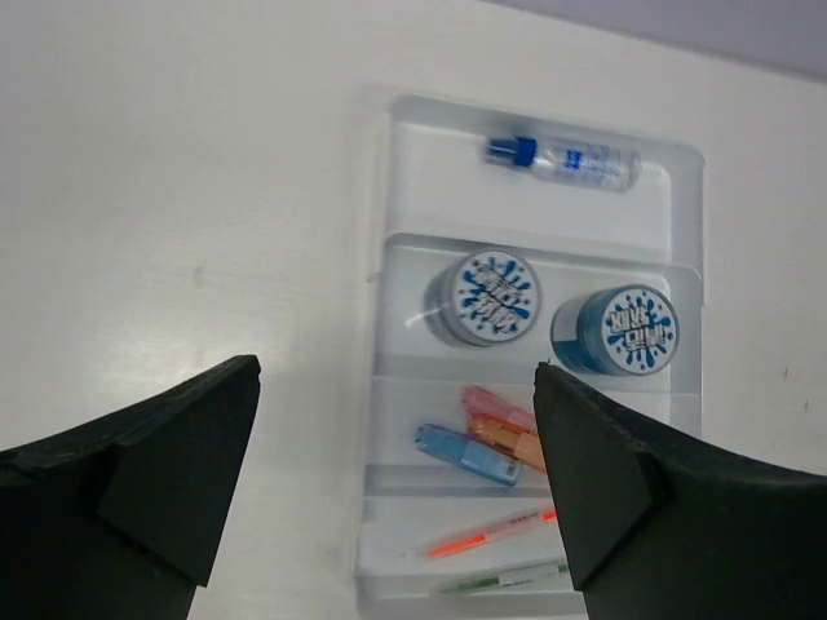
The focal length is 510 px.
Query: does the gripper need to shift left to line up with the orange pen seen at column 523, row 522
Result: no
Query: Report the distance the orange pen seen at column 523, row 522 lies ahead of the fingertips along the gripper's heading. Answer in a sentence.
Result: Projected onto the approach axis, the distance from the fingertips to the orange pen seen at column 523, row 522 comes to 4.1 centimetres.
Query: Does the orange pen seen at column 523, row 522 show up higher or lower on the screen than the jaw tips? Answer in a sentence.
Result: In the photo, the orange pen seen at column 523, row 522 appears lower than the jaw tips.
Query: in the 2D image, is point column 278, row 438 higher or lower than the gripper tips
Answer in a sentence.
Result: In the 2D image, point column 278, row 438 appears lower than the gripper tips.
